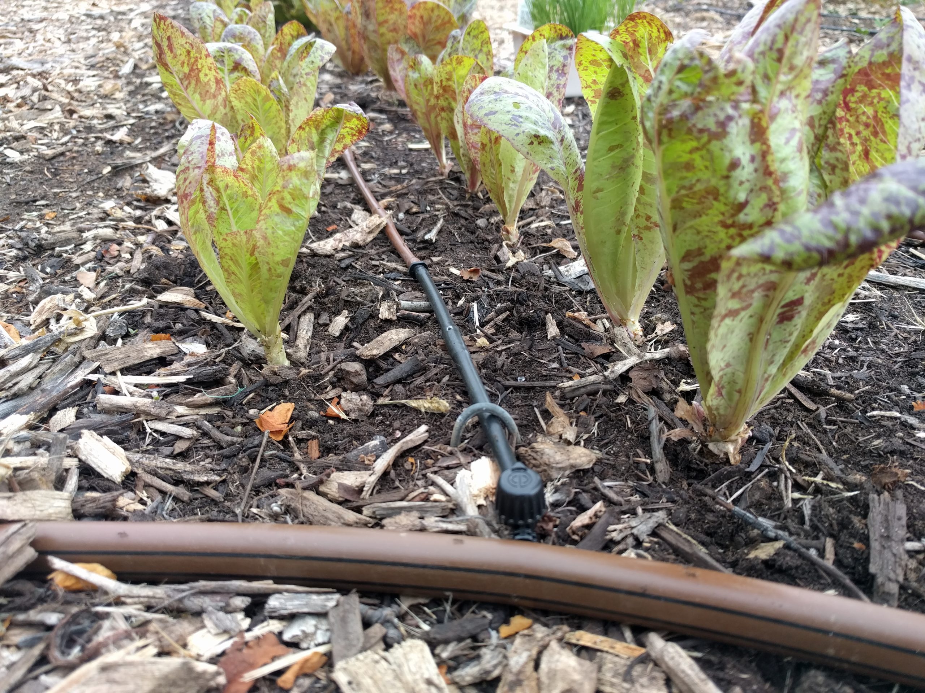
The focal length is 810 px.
Operator: Range to the purple-tinged lettuce leaf at pixel column 707, row 177?
Robot: 11.9 inches.
Operator: Tell me the actual length of the purple-tinged lettuce leaf at pixel column 707, row 177.
Robot: 5.2 inches.
